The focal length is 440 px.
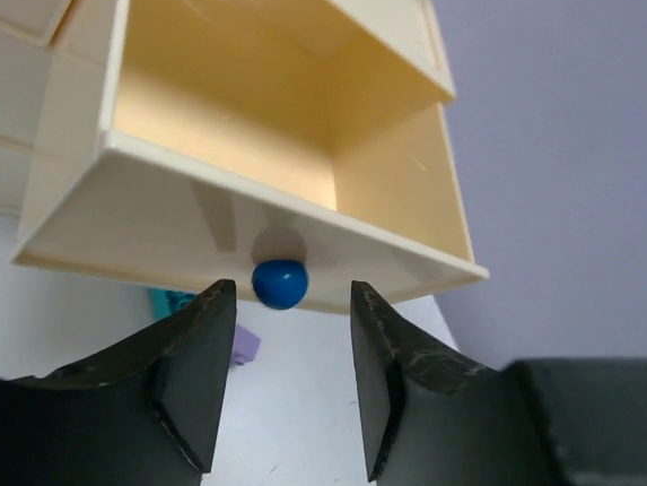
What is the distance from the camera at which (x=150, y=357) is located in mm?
81

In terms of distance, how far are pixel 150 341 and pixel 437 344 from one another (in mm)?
59

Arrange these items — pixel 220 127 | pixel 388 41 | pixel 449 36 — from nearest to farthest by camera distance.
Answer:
pixel 388 41 → pixel 220 127 → pixel 449 36

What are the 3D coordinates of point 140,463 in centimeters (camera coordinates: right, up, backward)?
(-2.9, -3.5, -6.9)

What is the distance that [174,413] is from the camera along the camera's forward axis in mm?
84

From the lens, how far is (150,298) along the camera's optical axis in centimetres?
32.4

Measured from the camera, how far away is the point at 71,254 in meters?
0.130

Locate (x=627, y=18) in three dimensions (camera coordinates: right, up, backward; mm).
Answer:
(316, 234, -468)

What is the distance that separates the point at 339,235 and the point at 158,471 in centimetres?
7.7

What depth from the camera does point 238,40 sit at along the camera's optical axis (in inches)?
8.94

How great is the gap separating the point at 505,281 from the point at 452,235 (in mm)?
477

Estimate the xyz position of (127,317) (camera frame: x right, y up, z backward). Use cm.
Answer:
(-13.9, -5.2, -30.7)

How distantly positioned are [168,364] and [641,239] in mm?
592

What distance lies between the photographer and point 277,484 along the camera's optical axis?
1.161 ft

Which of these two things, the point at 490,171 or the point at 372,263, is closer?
the point at 372,263

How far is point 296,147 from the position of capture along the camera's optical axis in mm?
236

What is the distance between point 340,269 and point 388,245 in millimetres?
26

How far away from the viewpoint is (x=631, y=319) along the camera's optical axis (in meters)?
0.552

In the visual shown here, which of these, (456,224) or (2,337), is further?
(2,337)

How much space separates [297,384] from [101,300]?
0.187 meters

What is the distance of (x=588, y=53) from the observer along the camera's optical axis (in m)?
0.493

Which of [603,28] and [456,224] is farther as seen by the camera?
[603,28]

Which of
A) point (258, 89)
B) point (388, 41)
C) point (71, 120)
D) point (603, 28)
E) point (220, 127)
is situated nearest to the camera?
point (71, 120)
